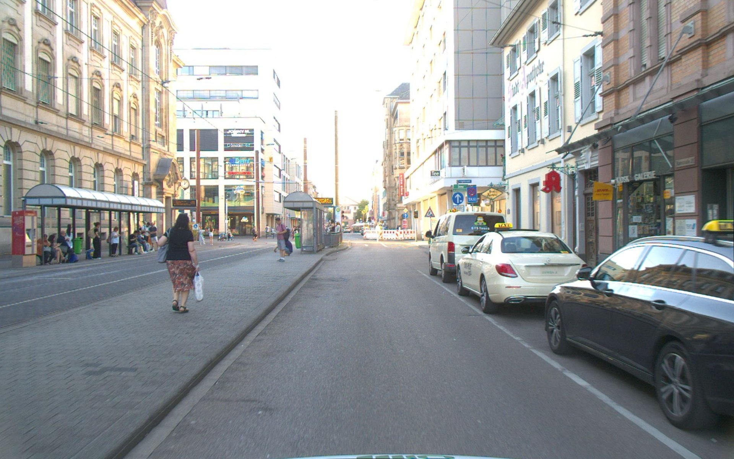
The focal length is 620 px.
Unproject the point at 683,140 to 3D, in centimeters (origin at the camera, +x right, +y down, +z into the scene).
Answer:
(680, -177, 1352)

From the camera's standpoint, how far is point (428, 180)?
5278cm

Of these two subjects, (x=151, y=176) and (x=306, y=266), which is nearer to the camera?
(x=306, y=266)

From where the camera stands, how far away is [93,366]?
6.10 meters

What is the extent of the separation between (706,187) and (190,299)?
411 inches

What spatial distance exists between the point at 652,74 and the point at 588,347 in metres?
10.6

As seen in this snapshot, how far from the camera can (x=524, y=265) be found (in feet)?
34.7

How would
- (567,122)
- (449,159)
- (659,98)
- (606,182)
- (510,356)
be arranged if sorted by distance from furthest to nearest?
1. (449,159)
2. (567,122)
3. (606,182)
4. (659,98)
5. (510,356)

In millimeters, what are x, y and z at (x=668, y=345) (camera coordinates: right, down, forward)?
(2529, 972, 5282)

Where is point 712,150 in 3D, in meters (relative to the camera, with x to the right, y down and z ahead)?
(6.87, -1.45, 12.49)

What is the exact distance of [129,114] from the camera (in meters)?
45.8

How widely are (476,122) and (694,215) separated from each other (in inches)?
1303

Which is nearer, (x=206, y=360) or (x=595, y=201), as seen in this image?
(x=206, y=360)

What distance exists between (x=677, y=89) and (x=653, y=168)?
2084 millimetres

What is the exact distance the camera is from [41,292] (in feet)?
47.3

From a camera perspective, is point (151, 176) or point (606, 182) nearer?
point (606, 182)

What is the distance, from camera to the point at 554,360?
730 centimetres

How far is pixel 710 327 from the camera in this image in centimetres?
466

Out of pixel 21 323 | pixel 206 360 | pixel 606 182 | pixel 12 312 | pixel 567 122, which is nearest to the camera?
pixel 206 360

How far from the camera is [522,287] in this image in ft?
34.5

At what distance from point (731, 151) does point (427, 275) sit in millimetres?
9845

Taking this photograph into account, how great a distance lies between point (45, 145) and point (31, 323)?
26950 mm

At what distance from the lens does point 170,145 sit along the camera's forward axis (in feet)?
177
